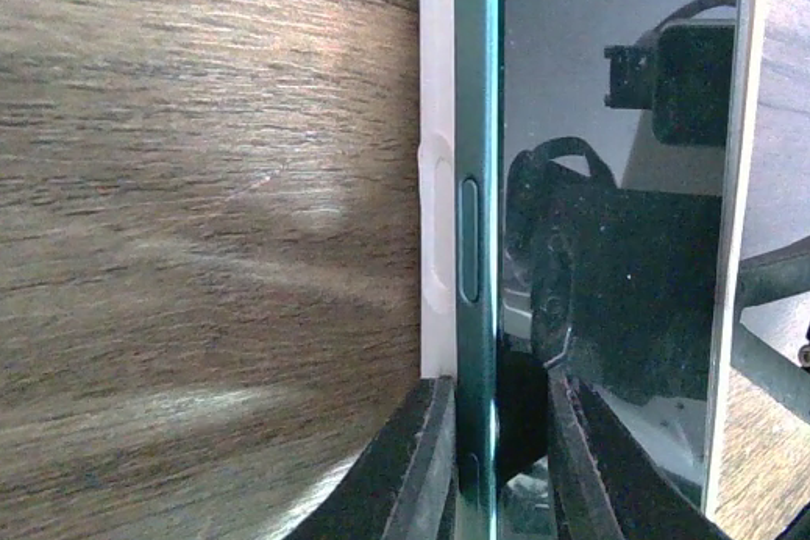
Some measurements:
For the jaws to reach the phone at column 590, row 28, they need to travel 1 cm to the right, 6 cm up and 2 cm forward.
